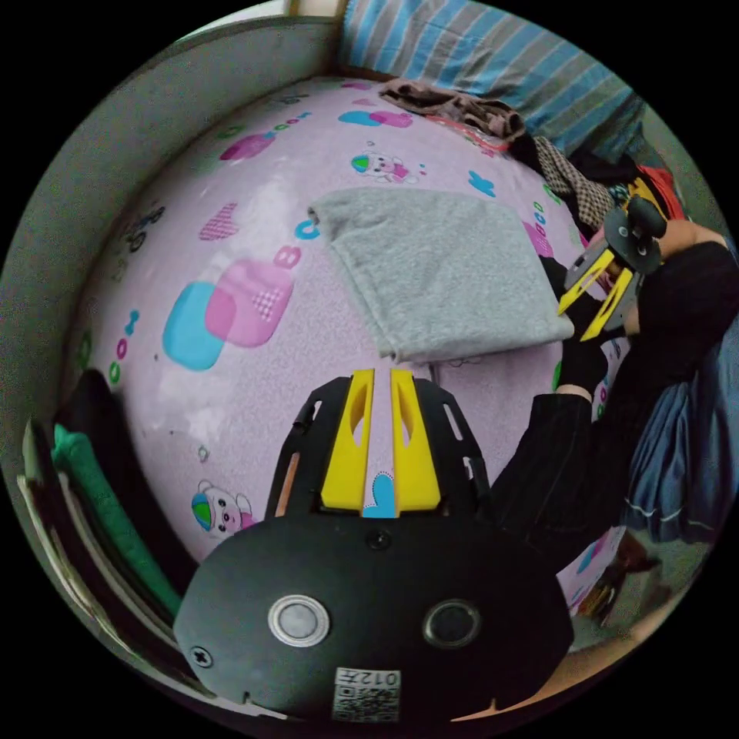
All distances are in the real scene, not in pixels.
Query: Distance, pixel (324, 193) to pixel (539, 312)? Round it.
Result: About 0.43m.
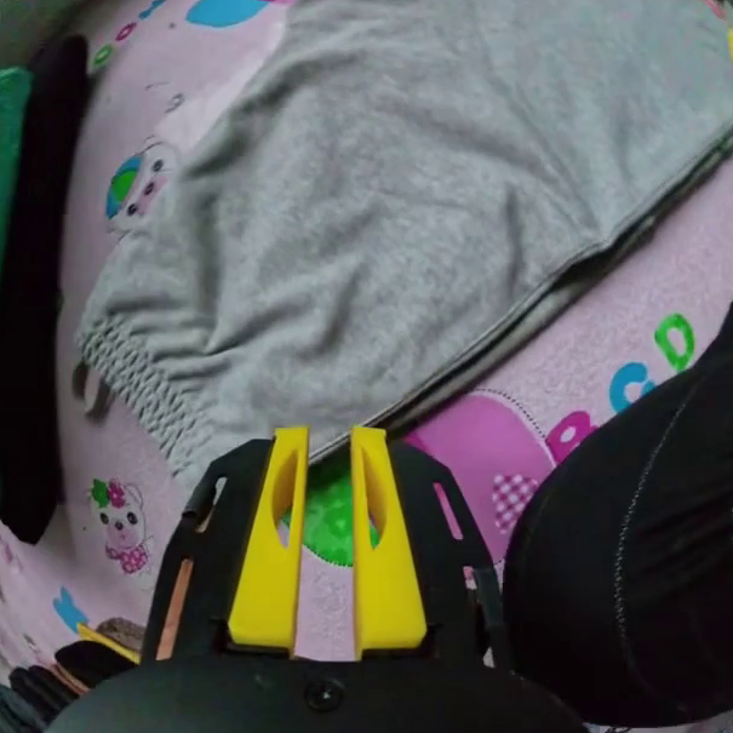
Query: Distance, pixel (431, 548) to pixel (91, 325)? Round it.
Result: About 0.31m.
